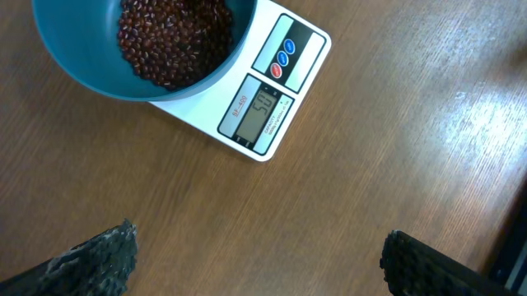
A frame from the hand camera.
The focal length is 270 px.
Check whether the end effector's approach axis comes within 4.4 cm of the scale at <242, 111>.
Yes.
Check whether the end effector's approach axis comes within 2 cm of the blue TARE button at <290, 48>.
No.
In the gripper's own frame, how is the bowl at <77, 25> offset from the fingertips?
Left by 15.9 cm; up by 6.7 cm; forward by 17.8 cm.
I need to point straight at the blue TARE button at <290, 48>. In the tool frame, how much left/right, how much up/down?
Right by 2.7 cm; up by 4.4 cm.
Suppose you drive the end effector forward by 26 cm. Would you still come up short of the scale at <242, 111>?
No.
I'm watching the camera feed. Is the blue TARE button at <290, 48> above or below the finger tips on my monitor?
Above.
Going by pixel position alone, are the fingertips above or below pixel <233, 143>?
Below.
